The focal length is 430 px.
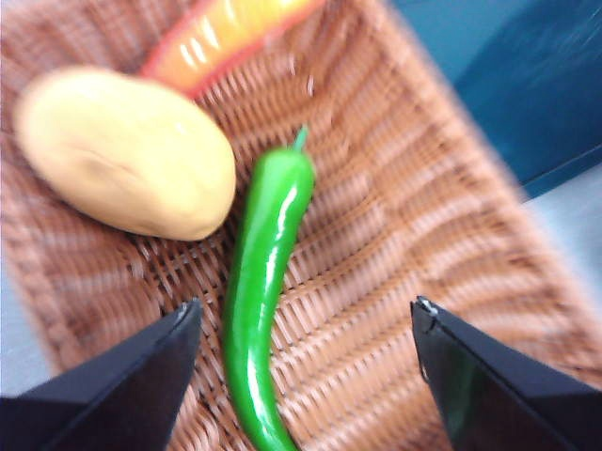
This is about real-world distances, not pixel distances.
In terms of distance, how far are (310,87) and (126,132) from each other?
0.121 m

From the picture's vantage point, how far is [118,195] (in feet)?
0.597

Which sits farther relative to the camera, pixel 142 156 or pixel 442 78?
pixel 442 78

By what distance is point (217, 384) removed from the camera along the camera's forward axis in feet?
0.713

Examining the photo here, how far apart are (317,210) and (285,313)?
61 mm

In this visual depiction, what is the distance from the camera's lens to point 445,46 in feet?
0.965

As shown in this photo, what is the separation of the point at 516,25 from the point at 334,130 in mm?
163

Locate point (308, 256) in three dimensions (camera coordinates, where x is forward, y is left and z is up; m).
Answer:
(0.239, 0.000, -0.017)

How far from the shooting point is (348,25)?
22.1 centimetres

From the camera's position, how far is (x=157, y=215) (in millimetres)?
189

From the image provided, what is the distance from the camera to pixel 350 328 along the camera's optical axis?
0.762 feet

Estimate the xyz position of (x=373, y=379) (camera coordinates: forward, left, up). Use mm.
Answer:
(227, -35, -81)

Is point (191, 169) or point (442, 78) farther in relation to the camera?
point (442, 78)

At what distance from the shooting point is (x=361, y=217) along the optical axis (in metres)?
0.248

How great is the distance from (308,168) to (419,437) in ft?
0.495

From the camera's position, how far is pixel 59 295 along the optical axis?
172 mm

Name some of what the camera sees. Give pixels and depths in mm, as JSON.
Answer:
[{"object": "wicker basket", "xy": [395, 236], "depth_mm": 247}, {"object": "glossy green pepper", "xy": [264, 283], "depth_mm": 208}, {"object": "yellow potato", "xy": [123, 155], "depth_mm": 179}]

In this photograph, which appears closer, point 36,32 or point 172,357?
point 172,357
